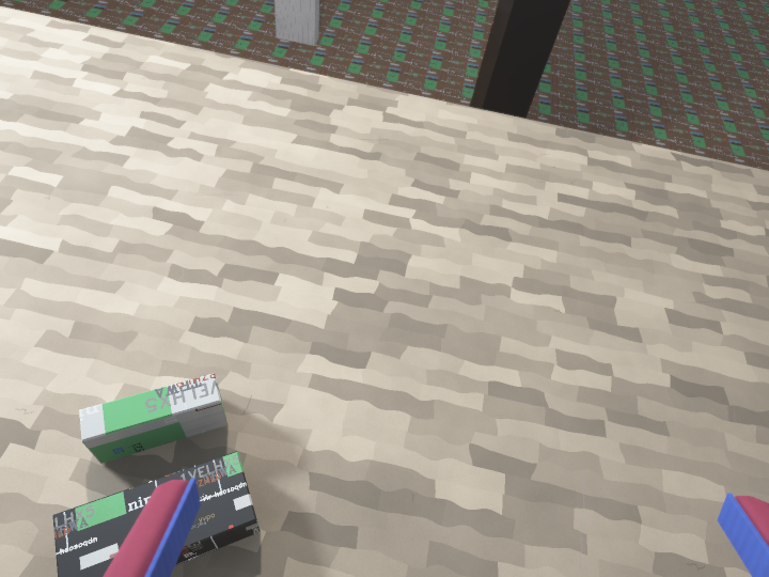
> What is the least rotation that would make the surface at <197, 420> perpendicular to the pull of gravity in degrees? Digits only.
90
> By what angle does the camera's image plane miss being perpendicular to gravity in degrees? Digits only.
37
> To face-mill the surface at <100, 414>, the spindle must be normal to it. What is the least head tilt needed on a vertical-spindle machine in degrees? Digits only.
0
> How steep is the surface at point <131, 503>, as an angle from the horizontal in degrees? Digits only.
0
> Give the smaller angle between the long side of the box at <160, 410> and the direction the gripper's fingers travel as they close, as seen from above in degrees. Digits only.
23
